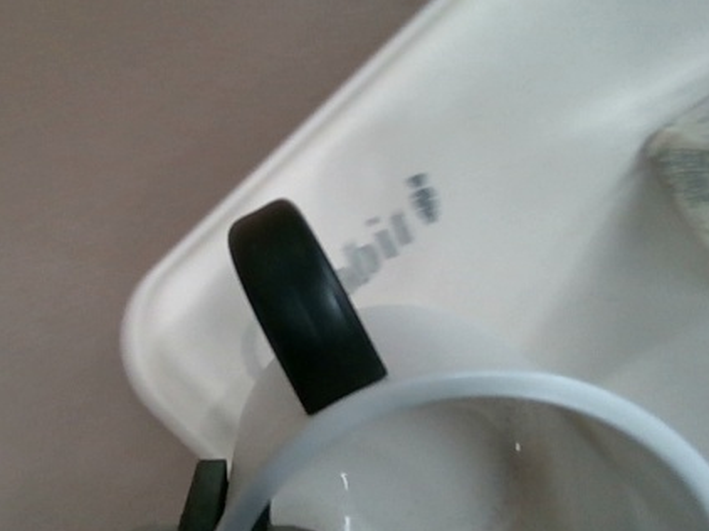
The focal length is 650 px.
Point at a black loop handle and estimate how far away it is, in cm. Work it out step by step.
Position in the image: (294, 293)
Endpoints: (252, 212), (347, 393)
Size in pixels = sqrt((347 - 252)^2 + (393 - 212)^2) = 204 px
Real size ≈ 3.5 cm
Depth = focal length * real size / size in pixels = 650 * 3.5 / 204 = 11.2 cm
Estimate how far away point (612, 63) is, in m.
0.21
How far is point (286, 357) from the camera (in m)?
0.11
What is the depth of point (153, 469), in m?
0.24
